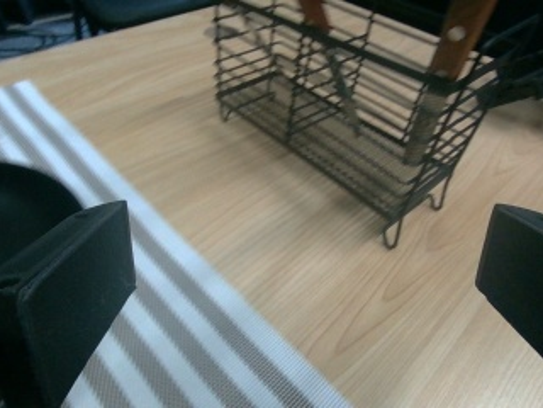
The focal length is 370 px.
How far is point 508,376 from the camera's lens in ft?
0.684

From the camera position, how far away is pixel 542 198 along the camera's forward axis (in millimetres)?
314

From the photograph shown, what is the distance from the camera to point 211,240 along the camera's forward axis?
0.262 m

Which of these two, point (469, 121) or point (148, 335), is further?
point (469, 121)

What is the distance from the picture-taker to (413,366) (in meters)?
0.209

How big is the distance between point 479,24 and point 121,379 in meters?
0.237

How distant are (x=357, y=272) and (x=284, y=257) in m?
0.051

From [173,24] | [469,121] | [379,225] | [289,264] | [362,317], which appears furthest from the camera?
[173,24]

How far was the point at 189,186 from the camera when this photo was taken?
0.977 feet

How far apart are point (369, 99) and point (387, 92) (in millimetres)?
29

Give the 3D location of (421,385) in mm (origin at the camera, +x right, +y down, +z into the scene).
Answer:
(83, 100, 203)

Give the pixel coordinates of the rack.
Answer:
[336,111]

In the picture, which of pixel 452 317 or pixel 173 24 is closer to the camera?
pixel 452 317

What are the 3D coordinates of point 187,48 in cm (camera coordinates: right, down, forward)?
(-10.7, -19.8, 46.6)

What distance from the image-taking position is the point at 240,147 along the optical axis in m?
0.336

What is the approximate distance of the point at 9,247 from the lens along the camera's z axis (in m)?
0.234

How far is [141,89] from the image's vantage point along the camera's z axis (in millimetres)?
394

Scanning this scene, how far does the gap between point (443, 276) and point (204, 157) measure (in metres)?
0.212
